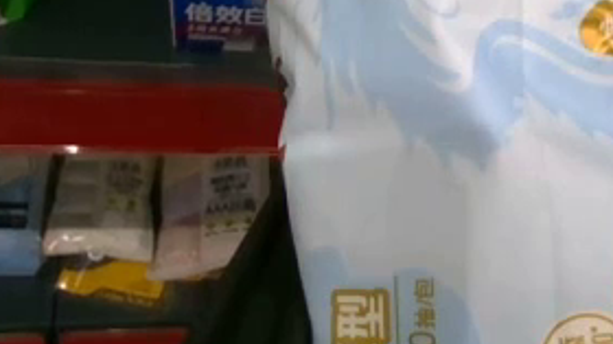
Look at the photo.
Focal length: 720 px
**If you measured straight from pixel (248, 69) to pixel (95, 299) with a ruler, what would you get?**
43.8 cm.

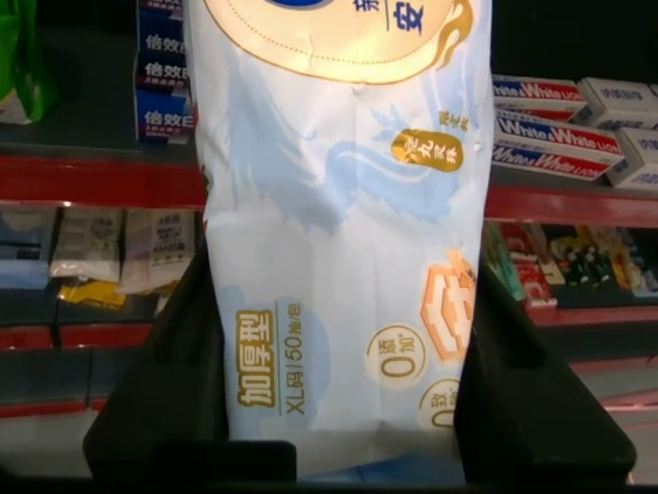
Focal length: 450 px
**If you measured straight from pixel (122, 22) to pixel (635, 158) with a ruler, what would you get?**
55.2 cm.

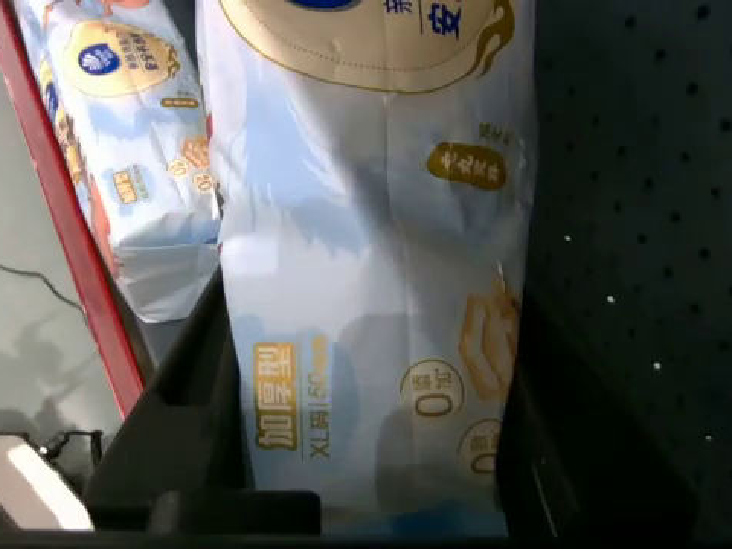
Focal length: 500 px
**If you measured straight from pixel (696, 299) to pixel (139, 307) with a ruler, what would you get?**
32.7 cm.

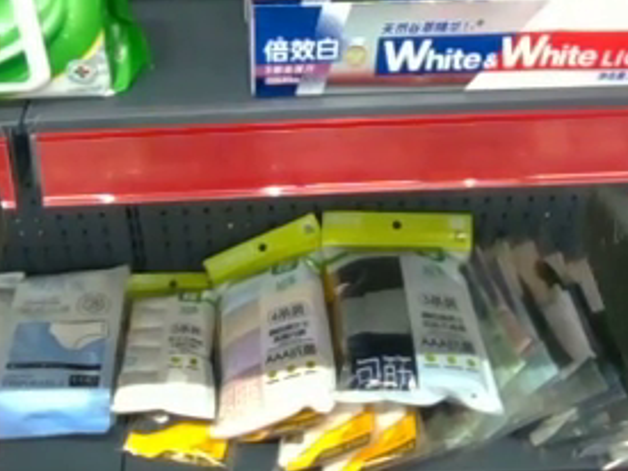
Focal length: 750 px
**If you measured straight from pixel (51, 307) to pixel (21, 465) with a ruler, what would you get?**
16.4 cm.

